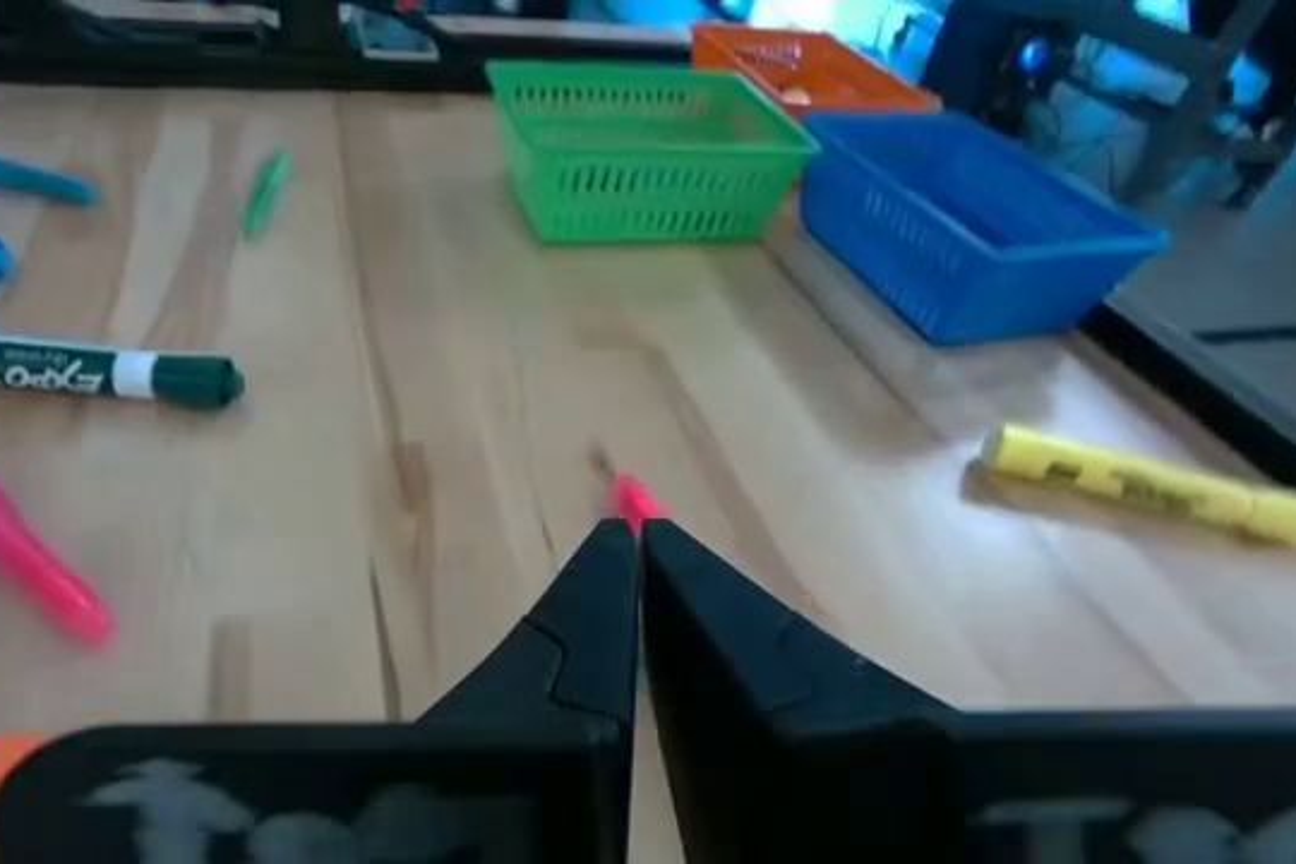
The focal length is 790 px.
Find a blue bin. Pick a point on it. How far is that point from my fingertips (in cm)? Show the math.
Where the fingertips would meet: pixel (652, 558), depth ≈ 10.9 cm
Blue bin: pixel (913, 207), depth ≈ 35.3 cm
Forward = object depth - fingertip depth = 35.3 - 10.9 = 24.4 cm
Right of the fingertips ≈ 14.2 cm
Down from the fingertips ≈ -11.7 cm
Distance = √(forward² + right² + down²) = √(24.4² + 14.2² + (-11.7)²) = 30.6 cm
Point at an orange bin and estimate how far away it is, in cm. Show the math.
Pixel: (807, 70)
Edge pixels: (694, 63), (909, 84)
Apparent size = √((909 - 694)² + (84 - 63)²) = 216 px
Actual size ≈ 14.1 cm
Depth = focal length · actual size / apparent size = 790 · 14.1 / 216 = 51.6 cm
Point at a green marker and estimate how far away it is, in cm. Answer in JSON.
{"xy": [274, 171], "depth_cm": 40.9}
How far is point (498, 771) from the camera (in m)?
0.035
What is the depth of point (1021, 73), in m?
2.935
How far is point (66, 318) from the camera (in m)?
0.303
